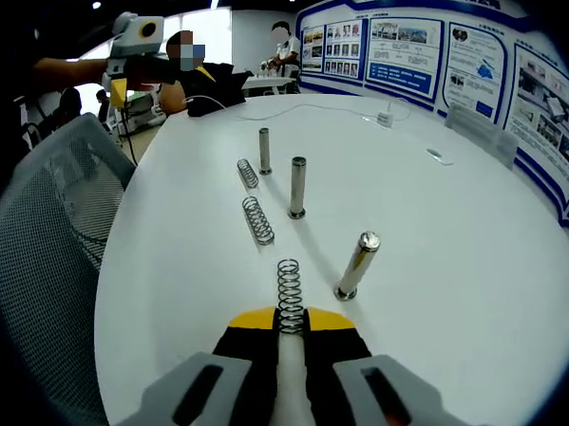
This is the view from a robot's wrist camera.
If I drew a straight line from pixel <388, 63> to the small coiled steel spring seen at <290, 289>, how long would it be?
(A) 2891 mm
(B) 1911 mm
(A)
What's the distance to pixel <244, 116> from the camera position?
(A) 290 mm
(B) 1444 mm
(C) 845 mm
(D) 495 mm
(D)
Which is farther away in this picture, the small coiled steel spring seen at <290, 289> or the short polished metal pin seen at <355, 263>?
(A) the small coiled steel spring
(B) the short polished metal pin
(A)
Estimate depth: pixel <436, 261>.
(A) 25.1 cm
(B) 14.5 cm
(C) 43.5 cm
(B)
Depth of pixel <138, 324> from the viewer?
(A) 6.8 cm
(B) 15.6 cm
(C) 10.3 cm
(C)
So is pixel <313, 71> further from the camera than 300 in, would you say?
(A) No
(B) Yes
(A)
